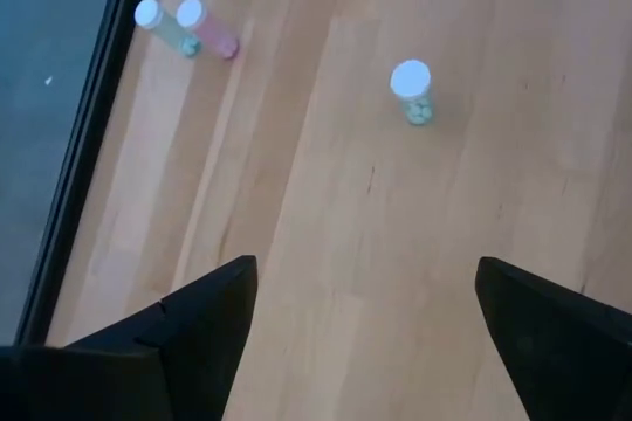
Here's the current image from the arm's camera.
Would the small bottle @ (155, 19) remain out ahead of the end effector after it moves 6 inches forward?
yes
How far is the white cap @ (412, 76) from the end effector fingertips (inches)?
7.4 inches
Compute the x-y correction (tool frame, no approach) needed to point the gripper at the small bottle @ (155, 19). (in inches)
left 6.7 inches, up 4.2 inches
